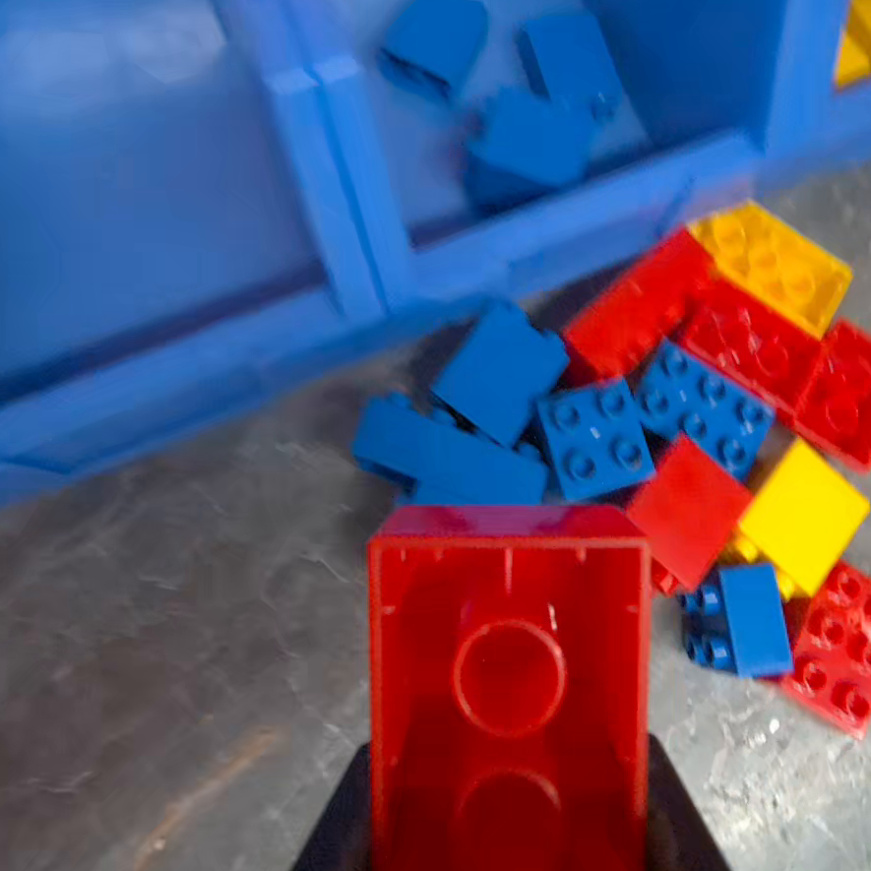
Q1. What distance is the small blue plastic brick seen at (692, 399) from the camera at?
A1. 0.248 meters from the camera.

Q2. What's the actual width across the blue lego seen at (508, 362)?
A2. Approximately 0.032 meters.

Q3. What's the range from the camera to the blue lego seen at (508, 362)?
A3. The depth is 0.230 meters.

